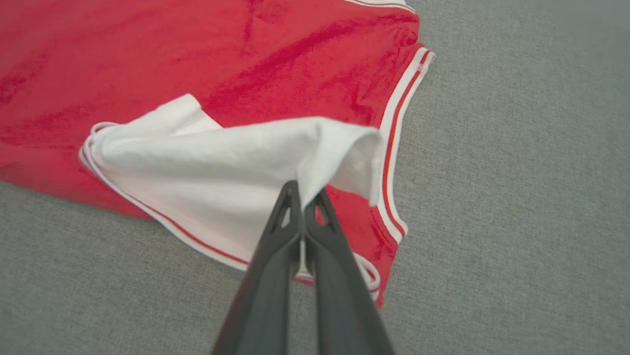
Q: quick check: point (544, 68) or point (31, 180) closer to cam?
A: point (31, 180)
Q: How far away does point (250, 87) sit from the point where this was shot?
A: 23.0cm
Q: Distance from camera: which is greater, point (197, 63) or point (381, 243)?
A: point (197, 63)
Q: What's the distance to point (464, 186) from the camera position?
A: 22.5cm
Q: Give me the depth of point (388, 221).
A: 20.5cm
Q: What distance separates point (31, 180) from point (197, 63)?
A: 14.7cm
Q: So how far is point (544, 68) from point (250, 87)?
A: 27.2cm
